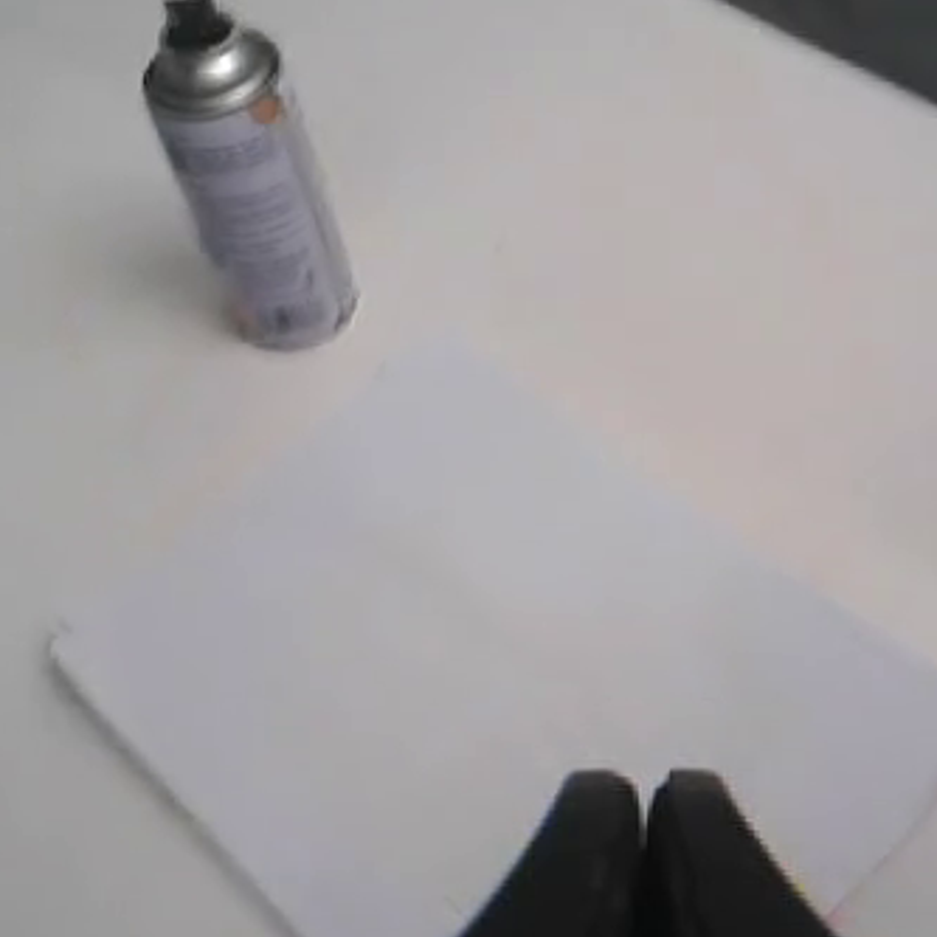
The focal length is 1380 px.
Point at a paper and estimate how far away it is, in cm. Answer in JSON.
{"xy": [488, 642], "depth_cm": 56.7}
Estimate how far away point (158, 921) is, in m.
0.512
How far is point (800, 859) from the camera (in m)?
0.503
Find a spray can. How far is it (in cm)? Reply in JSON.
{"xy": [246, 187], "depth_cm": 61.2}
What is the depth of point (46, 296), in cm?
71.4
